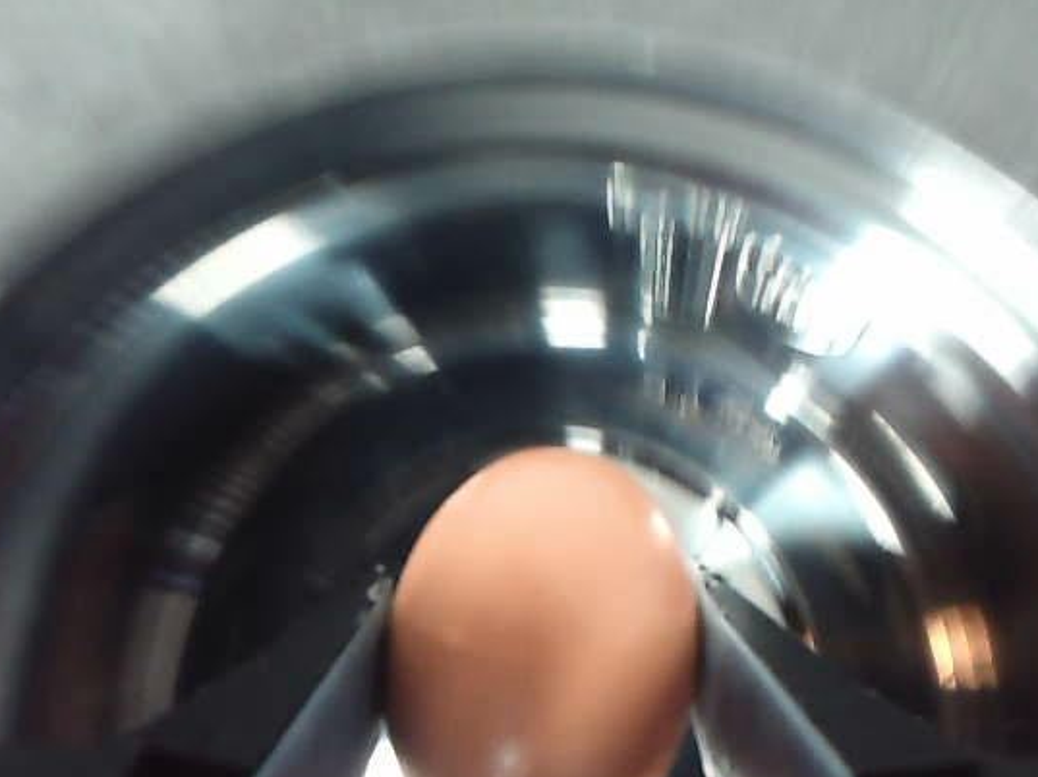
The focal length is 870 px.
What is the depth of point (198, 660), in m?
0.215
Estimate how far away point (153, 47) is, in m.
0.347
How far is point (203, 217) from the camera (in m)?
0.180
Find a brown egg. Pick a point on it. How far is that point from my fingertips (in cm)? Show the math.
Where the fingertips would meet: pixel (550, 590), depth ≈ 13.4 cm
Brown egg: pixel (546, 627), depth ≈ 10.5 cm
Forward = object depth - fingertip depth = 10.5 - 13.4 = -2.9 cm
Right of the fingertips ≈ 0.0 cm
Down from the fingertips ≈ -0.1 cm
Total distance = √(forward² + right² + down²) = √((-2.9)² + 0.0² + (-0.1)²) = 2.9 cm
